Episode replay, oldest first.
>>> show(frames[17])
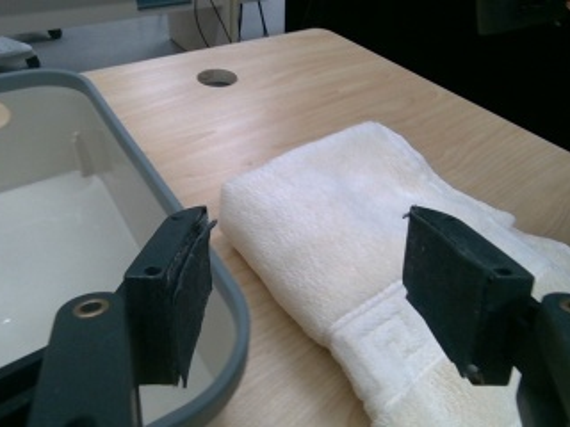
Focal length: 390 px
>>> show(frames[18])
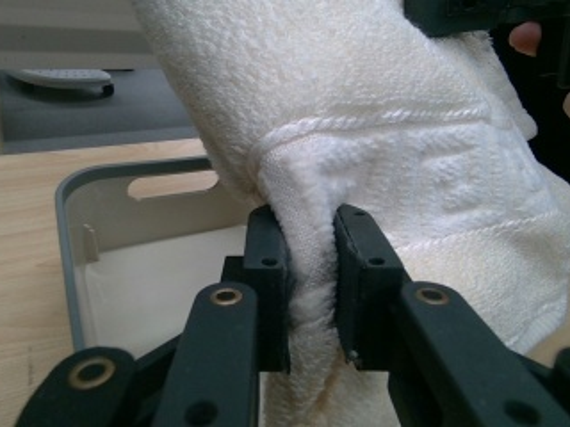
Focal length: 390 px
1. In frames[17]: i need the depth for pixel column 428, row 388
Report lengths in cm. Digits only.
18.6
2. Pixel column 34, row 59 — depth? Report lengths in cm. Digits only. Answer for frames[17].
156.3
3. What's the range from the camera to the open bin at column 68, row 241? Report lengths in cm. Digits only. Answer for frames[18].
23.9
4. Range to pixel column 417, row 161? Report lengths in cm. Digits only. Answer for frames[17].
29.7
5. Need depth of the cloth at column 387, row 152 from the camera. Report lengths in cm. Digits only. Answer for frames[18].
11.2
